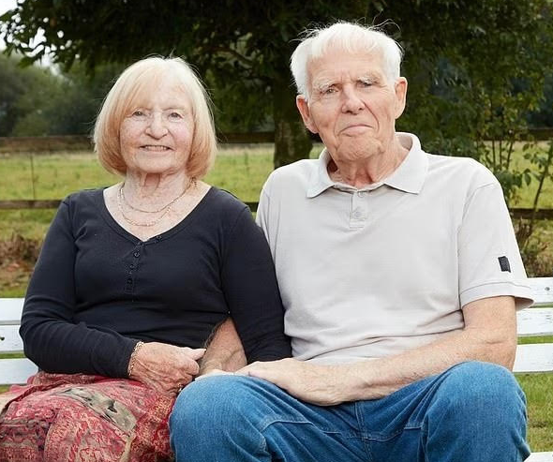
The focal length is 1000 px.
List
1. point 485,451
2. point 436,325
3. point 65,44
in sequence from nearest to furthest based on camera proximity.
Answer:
1. point 485,451
2. point 436,325
3. point 65,44

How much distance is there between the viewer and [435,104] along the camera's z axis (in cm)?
743

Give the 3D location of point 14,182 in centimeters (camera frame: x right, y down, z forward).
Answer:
(-379, -71, 1447)

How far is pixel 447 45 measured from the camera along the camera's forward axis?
7.73 metres

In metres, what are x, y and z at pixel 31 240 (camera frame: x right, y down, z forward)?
(-2.36, 0.09, 9.61)

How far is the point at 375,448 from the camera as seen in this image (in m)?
2.72

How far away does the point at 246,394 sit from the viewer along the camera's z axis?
2.56 metres

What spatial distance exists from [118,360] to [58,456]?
44 cm

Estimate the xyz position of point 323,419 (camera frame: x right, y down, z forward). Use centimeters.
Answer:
(13, 51, 273)

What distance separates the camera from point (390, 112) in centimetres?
303

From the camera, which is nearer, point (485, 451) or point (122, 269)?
point (485, 451)

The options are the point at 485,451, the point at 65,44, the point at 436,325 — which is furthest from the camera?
the point at 65,44

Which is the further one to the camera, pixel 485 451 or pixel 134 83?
pixel 134 83

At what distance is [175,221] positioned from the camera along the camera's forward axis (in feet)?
10.2

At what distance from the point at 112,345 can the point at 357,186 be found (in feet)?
2.90

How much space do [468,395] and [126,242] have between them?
1.21 m

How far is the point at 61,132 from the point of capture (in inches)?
1247

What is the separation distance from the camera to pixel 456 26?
759 centimetres

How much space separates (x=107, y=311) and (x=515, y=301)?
1.22 metres

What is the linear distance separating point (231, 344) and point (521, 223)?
552cm

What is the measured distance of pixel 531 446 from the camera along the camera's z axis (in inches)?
170

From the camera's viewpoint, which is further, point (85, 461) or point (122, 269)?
point (122, 269)

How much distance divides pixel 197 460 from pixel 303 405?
15.3 inches
